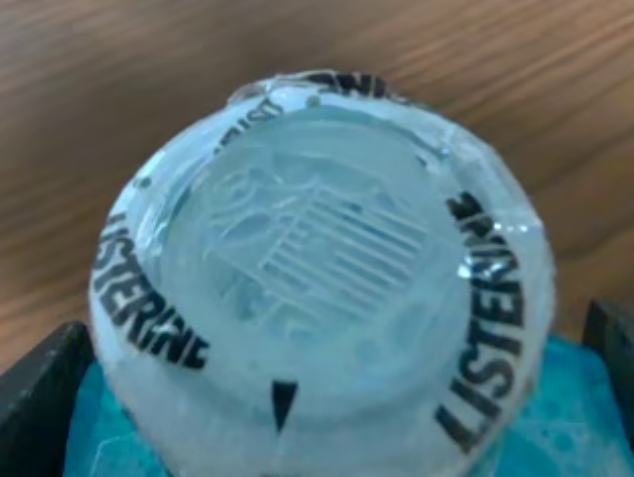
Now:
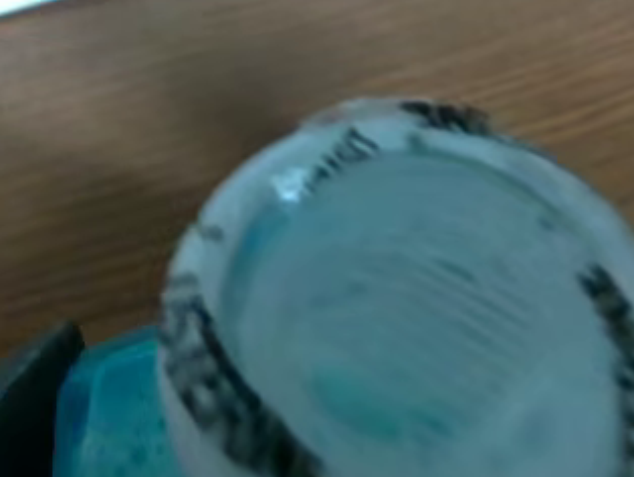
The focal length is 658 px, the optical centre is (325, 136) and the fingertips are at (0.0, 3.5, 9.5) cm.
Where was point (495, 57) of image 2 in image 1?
[385, 41]
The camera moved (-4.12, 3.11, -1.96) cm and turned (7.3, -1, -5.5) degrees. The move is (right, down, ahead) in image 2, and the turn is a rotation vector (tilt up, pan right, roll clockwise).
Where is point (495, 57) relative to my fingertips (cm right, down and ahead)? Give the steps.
In image 1: (385, 41)
Lens distortion: small
Corrected for the turn = (385, 41) rotated by (-7.3, 1, 5.5) degrees = (401, 132)
Disparity in x = 401 - 495 = -94 px
Pixels from centre = 401 - 325 = 76 px
Depth = (focal length × move right - pixels from centre × move ahead) / disparity = (658 × (-4.12) - 76 × (-1.96)) / (-94) = (-2710.96 - (-148.96)) / (-94) = -2562 / (-94) = 27.3 cm
Right of the camera = (x - centre x) × depth / focal length = (495 - 325) × 27.3 / 658 = 7.1 cm
Down from the camera = (y - centre y) × depth / focal length = (57 - 136) × 27.3 / 658 = -3.3 cm
From the fingertips = (right, down, depth) - fingertips = (7.1, -3.3, 27.3) - (0.0, 3.5, 9.5) = (7.1, -6.8, 17.8) cm
Between the fingers? no
